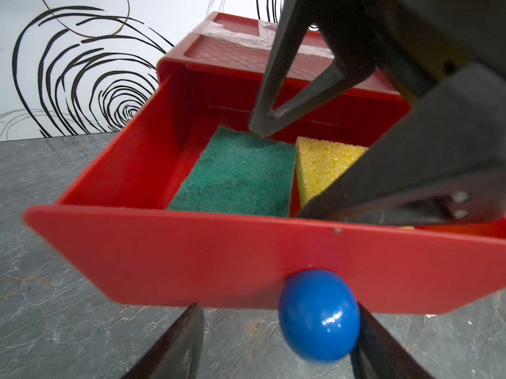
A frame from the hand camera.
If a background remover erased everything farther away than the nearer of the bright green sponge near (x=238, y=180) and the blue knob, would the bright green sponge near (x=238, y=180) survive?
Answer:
no
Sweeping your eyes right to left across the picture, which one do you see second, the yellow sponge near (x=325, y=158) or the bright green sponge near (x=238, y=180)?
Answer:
the bright green sponge
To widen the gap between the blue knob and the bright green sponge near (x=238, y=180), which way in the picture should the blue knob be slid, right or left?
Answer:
right
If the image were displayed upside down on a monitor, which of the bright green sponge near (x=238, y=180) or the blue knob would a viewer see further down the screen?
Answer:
the bright green sponge
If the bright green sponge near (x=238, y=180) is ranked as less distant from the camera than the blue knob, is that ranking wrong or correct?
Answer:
wrong
